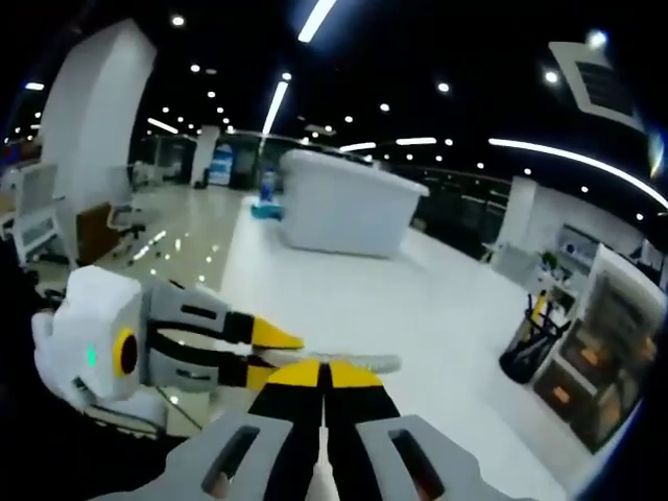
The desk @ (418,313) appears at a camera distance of 15.1 in.
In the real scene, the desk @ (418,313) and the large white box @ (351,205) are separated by 12.1 in, point to point.
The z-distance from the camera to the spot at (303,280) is 16.5 in.
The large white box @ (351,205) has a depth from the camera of 21.4 in.
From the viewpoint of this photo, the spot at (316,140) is 219.5 in away.
